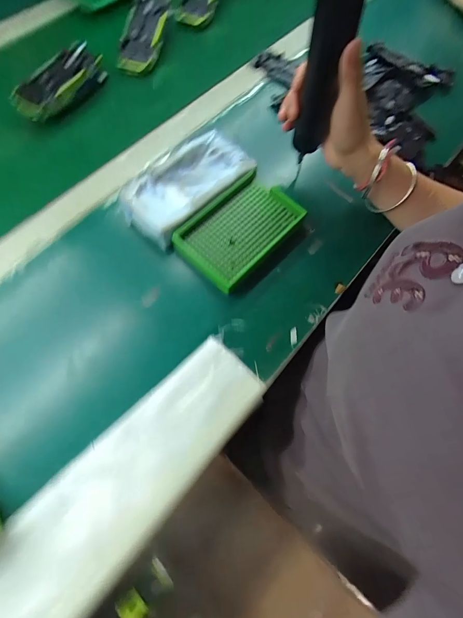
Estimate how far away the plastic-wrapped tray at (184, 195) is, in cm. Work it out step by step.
Opposite edges: (135, 228), (230, 140)
Real size ≈ 16.1 cm
Size in the image = √((230 - 135)² + (228 - 140)²) = 129 px
Focal length ≈ 320 px
Depth = focal length · real size / size in the image = 320 · 16.1 / 129 = 39.9 cm
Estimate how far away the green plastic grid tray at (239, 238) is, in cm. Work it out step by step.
Opposite edges: (279, 187), (196, 270)
Real size ≈ 14.2 cm
Size in the image = √((279 - 196)² + (270 - 187)²) = 117 px
Depth = focal length · real size / size in the image = 320 · 14.2 / 117 = 38.8 cm
